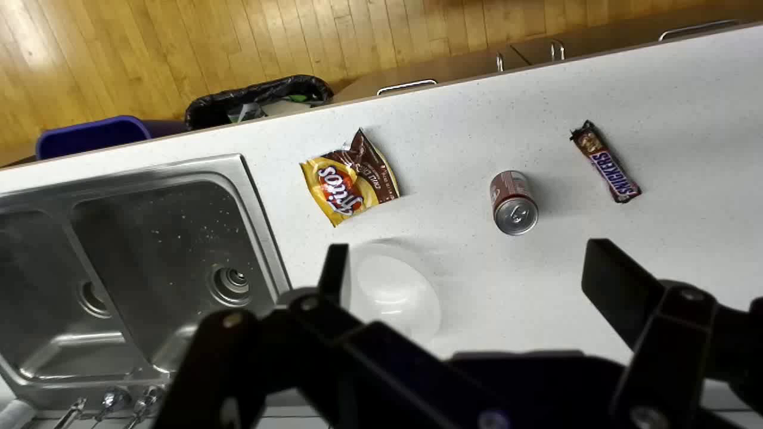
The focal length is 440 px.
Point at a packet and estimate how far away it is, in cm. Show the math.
Pixel: (350, 180)
Edge pixels: (315, 200), (385, 159)
Size in pixels = √((385 − 315)² + (200 − 159)²) = 81 px
Actual size ≈ 12.4 cm
Distance from the camera = focal length × actual size / size in pixels = 440 × 12.4 / 81 = 67.4 cm
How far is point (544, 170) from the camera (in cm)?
63.2
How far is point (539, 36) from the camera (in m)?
1.359
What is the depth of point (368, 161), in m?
0.649
